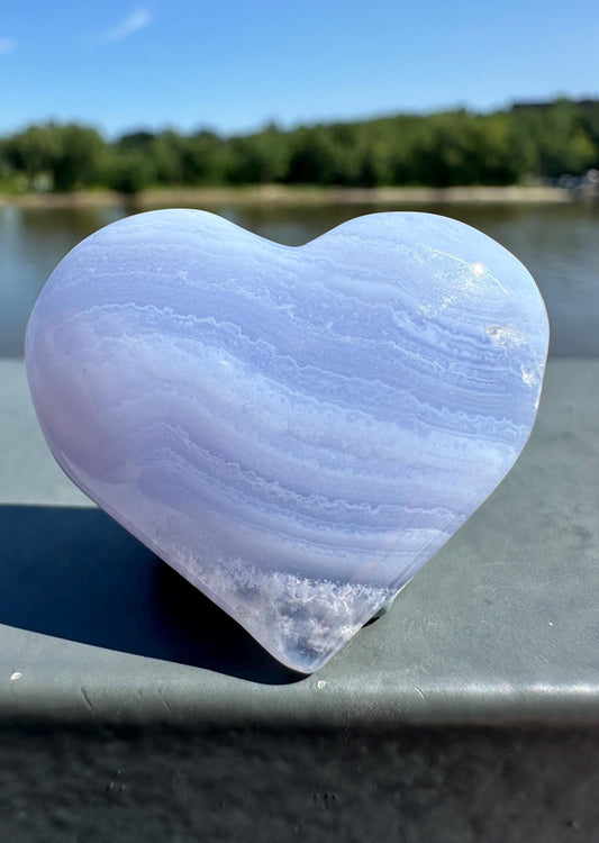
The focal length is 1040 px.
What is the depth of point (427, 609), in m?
0.135
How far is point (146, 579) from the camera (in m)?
0.143
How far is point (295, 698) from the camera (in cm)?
12.0
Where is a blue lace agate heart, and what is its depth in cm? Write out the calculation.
Pixel: (287, 404)
Opposite edges: (30, 386), (534, 413)
Apparent size = √((534 - 30)² + (413 - 386)²) = 505 px
Real size ≈ 5.9 cm
Depth = focal length × real size / apparent size = 1040 × 5.9 / 505 = 12.2 cm
